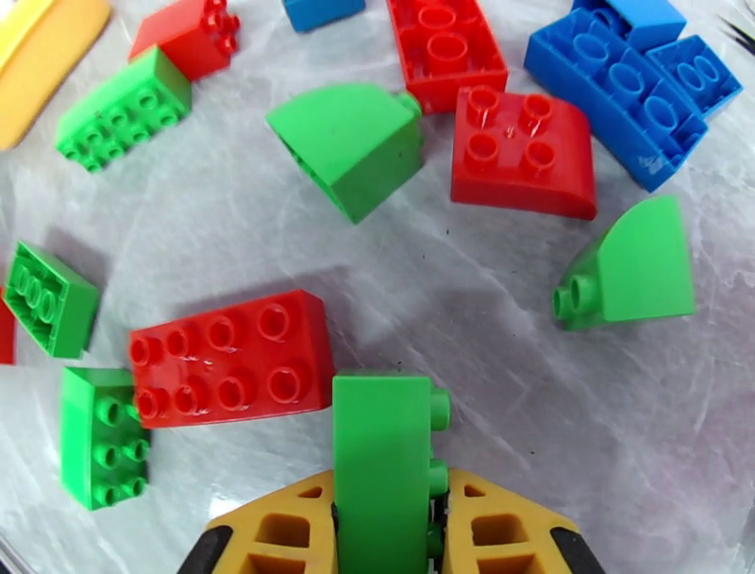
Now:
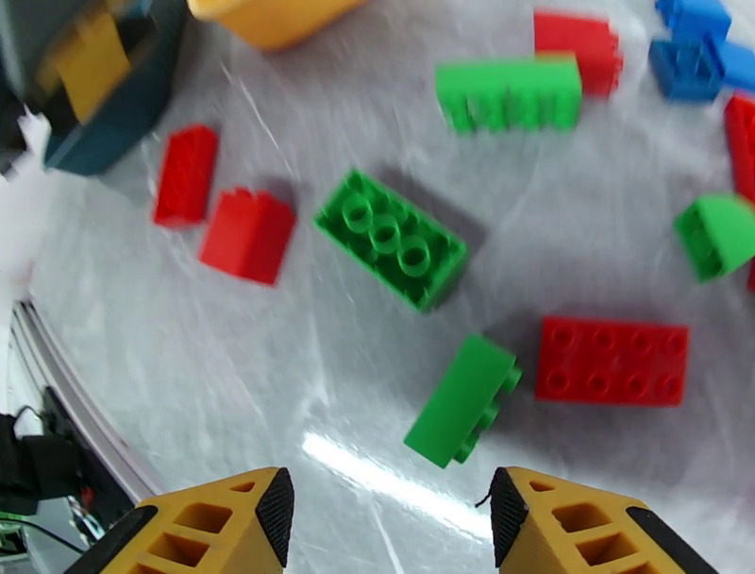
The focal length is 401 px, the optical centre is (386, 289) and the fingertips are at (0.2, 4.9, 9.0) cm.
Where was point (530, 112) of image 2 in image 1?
[132, 123]
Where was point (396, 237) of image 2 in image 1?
[38, 291]
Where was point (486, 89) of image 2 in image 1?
[83, 125]
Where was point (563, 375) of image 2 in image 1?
[149, 397]
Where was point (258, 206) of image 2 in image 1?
out of view
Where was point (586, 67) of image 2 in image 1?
[172, 49]
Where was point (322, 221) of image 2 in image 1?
[7, 295]
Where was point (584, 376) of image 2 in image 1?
[172, 392]
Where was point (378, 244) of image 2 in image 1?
[30, 303]
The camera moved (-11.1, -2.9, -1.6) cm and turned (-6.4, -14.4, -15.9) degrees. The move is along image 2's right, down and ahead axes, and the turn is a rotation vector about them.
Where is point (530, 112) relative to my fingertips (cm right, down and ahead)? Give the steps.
Same point in image 1: (132, 123)
Lens distortion: too large to triangulate
Estimated depth ≈ 15.2 cm
Right of the camera ≈ 6.2 cm
Down from the camera ≈ -7.6 cm
From the fingertips = (right, down, depth) - fingertips = (6.2, -7.6, 15.2) - (0.2, 4.9, 9.0) = (6.0, -12.5, 6.2) cm
Between the fingers? no
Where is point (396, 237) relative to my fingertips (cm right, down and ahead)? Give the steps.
Same point in image 1: (38, 291)
Lens distortion: too large to triangulate
Estimated depth ≈ 16.3 cm
Right of the camera = (x - centre x) × depth / focal length = (396 - 386) × 16.3 / 401 = 0.4 cm
Down from the camera = (y - centre y) × depth / focal length = (237 - 289) × 16.3 / 401 = -2.1 cm
From the fingertips = (right, down, depth) - fingertips = (0.4, -2.1, 16.3) - (0.2, 4.9, 9.0) = (0.2, -7.0, 7.3) cm
Between the fingers? no
